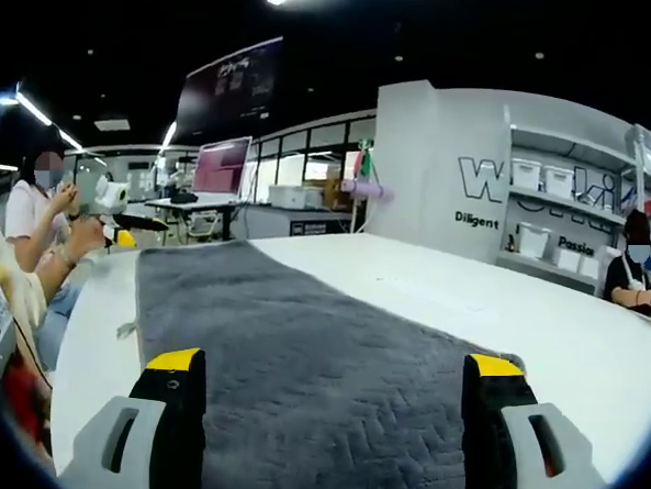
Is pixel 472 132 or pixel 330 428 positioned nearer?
pixel 330 428

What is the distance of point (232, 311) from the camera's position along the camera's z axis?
28.6 centimetres

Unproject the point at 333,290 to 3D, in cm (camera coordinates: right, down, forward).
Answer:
(1.4, 8.1, 40.4)

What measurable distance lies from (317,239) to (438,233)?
2.037 metres

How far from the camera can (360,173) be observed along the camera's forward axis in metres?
2.475

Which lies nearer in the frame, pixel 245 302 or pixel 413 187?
pixel 245 302

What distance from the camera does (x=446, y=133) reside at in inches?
87.74

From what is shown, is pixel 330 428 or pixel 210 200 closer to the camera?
pixel 330 428

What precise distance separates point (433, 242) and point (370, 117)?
241.2 centimetres

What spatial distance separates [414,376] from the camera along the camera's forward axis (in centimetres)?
19.0

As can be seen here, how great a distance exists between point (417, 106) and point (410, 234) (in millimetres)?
1612

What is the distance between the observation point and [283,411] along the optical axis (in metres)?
0.143

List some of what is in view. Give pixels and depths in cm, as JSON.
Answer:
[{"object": "towel", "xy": [294, 349], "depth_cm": 22.6}]

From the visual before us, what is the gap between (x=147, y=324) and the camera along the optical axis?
0.212 metres

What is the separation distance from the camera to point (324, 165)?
4306 mm

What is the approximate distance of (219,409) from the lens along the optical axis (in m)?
0.131

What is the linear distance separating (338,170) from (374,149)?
1370 mm

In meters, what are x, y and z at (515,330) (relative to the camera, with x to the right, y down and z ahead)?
(0.322, 0.143, 0.276)
